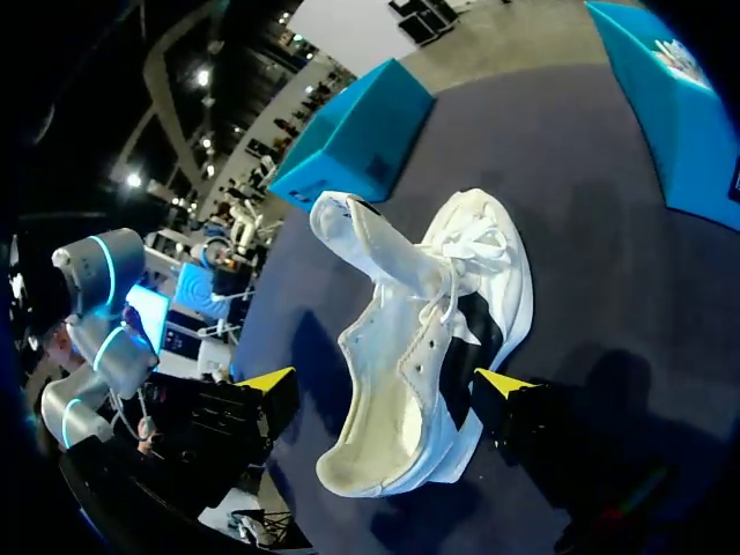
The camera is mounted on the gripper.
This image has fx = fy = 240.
### what depth is the white shoe @ (434,348) at
It's 13.5 cm away.

### how far away is the surface at (330,480) from the camera in this shot
Its depth is about 12.0 cm.

### The surface at (500,242) is how far from the camera?
The depth is 16.1 cm.

### Looking at this photo, what's the depth of the surface at (259,313)?
I'd say 69.9 cm.

### How far is the surface at (350,312) from the white shoe @ (434,348)?
Around 24.4 cm, point to point.

